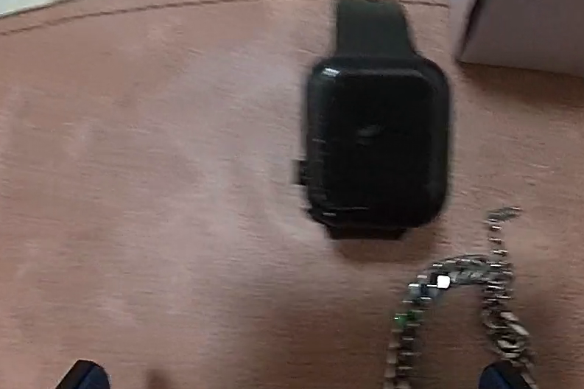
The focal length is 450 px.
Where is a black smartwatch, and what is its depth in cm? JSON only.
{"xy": [374, 142], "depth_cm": 9.0}
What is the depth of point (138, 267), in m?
0.138
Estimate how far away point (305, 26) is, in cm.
14.1
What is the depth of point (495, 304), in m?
0.125
